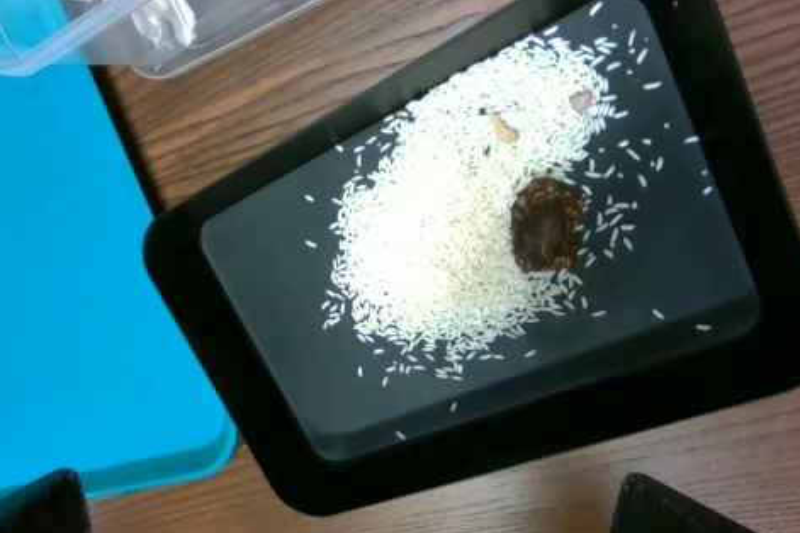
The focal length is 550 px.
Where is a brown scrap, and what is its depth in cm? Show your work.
Position in the image: (549, 206)
Opposite edges: (548, 179), (548, 269)
Apparent size = 269 − 179 = 90 px
Physical size ≈ 4.1 cm
Distance = focal length × physical size ÷ apparent size = 550 × 4.1 ÷ 90 = 25.1 cm
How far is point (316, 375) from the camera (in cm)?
32.4
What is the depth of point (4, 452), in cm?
42.5
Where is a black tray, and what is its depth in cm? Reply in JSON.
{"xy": [625, 372], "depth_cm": 27.3}
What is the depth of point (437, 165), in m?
0.265
